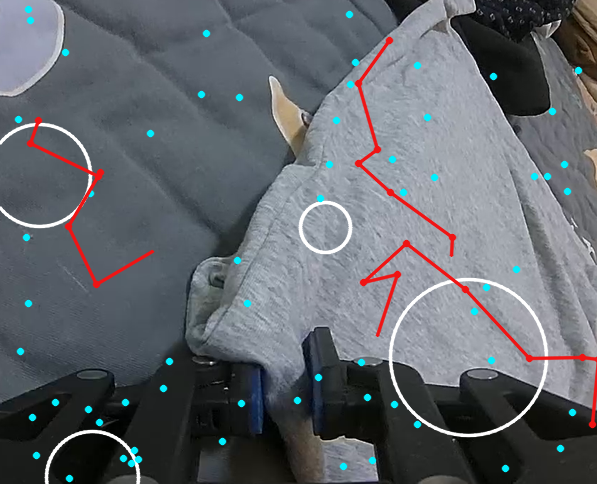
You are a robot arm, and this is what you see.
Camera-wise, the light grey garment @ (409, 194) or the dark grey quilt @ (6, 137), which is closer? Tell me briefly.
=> Going with the dark grey quilt.
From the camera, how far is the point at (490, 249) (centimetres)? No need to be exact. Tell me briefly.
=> It's roughly 26 centimetres from the lens.
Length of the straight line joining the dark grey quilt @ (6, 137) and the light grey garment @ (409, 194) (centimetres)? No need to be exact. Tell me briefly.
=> roughly 16 centimetres
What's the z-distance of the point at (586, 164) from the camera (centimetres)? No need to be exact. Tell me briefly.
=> About 72 centimetres.
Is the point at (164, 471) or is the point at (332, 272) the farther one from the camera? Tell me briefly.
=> The point at (332, 272) lies farther out.
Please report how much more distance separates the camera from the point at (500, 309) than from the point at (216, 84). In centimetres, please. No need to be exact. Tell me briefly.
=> Close to 5 centimetres.
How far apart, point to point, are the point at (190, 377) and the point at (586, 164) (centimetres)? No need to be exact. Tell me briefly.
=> About 78 centimetres apart.
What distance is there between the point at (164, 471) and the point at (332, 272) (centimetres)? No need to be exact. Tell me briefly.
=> approx 11 centimetres
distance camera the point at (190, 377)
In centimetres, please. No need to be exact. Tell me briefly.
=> I'd say 10 centimetres.
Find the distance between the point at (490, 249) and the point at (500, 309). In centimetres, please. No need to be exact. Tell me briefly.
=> Roughly 3 centimetres in a straight line.
